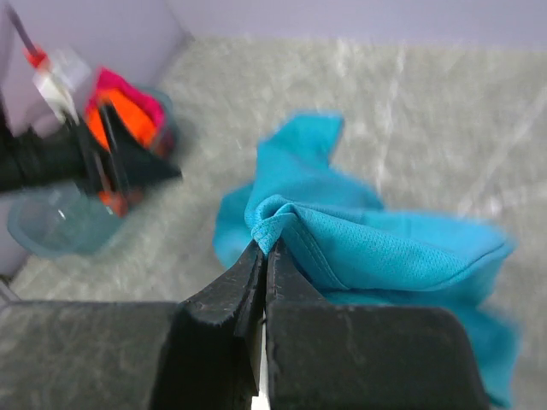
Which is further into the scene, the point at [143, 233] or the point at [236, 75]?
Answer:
The point at [236, 75]
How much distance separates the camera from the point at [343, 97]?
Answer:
Roughly 22.5 inches
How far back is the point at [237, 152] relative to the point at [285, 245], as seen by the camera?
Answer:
Roughly 18.3 inches
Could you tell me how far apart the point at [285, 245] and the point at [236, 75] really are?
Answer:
Roughly 25.3 inches
